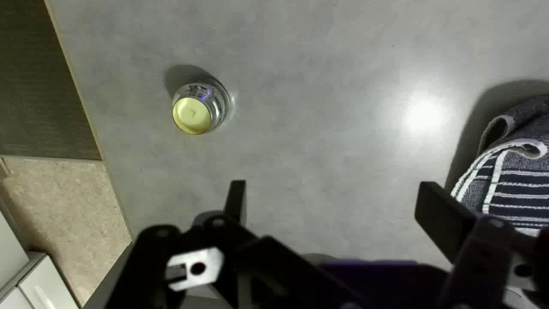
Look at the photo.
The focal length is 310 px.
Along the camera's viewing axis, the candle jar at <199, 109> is 0.462 m out.
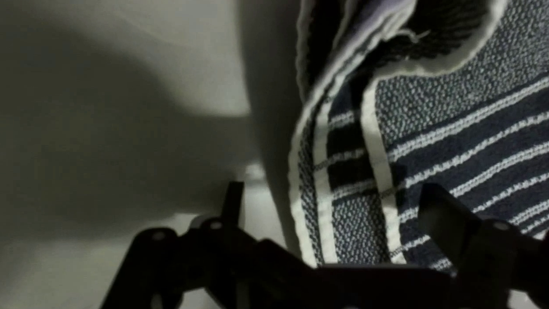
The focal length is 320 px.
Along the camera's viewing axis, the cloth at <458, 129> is 0.170 m out.
